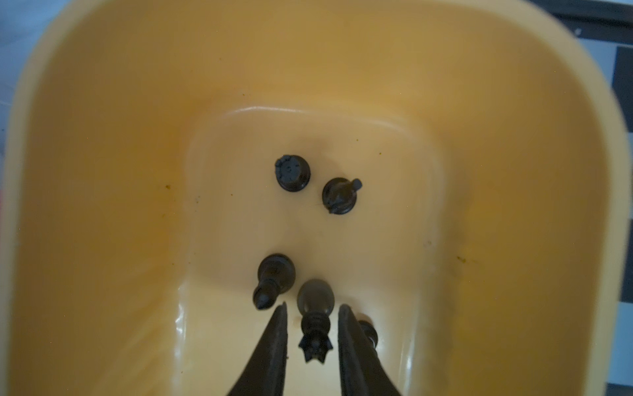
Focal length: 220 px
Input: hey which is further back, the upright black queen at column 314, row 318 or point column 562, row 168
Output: The upright black queen at column 314, row 318 is further.
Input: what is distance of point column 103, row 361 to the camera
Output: Estimated at 8.8 centimetres.
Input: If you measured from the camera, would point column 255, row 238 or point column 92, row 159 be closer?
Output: Should be point column 92, row 159.
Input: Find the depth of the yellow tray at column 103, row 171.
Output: About 8.0 centimetres.
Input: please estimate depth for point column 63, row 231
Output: 7.1 centimetres from the camera.
